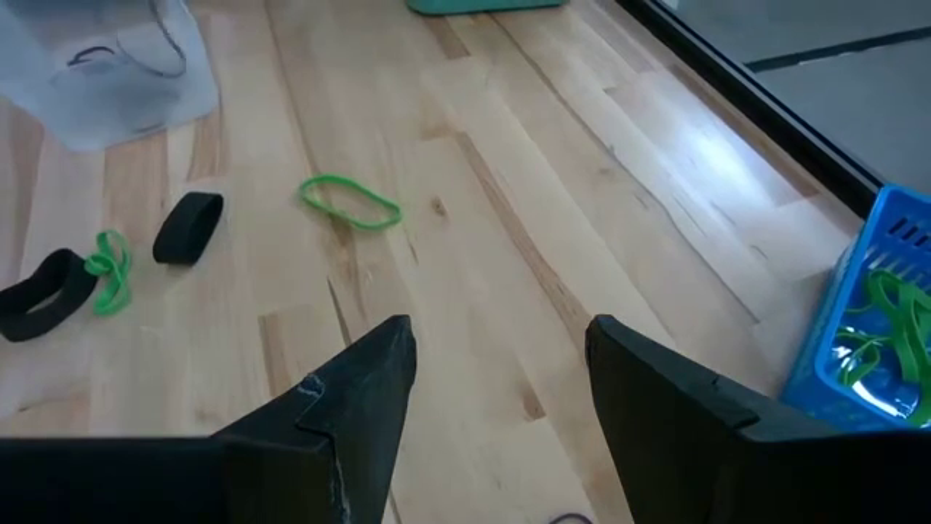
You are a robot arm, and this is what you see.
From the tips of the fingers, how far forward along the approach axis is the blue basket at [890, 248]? 17.1 centimeters
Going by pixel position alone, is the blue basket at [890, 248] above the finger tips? Yes
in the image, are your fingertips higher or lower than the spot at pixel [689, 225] Lower
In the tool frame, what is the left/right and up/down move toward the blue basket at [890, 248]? Right: 24.7 centimeters and down: 3.8 centimeters
